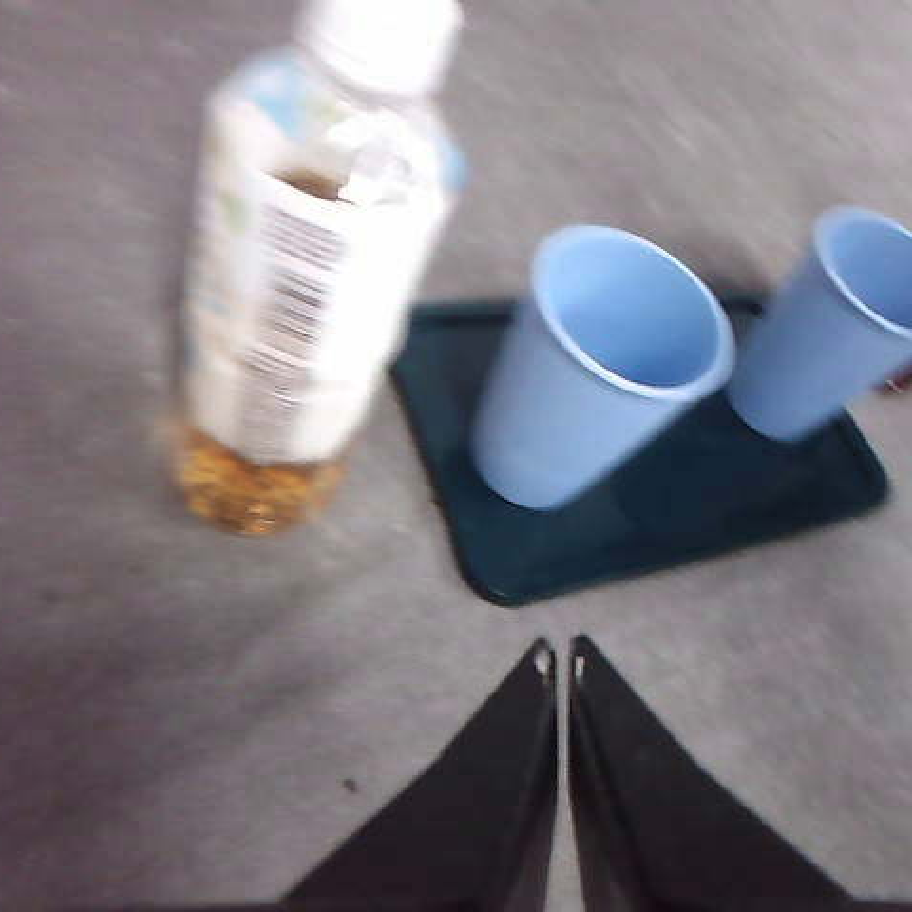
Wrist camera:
If the lens is focused on the blue cup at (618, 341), should I tell the photographer to turn the focus nearer or farther to sharpen the bottle at (331, 175)?
nearer
Which half of the photo would a careless crop have to discard to lose the blue cup, right or left?
right
With pixel x growing to the right, is the x of the bottle at (331, 175) minus the x of the blue cup positive or negative?
negative
Trimming the image upward from its lower edge, which of the blue cup or the bottle at (331, 175) is the first to be trimmed off?
the blue cup
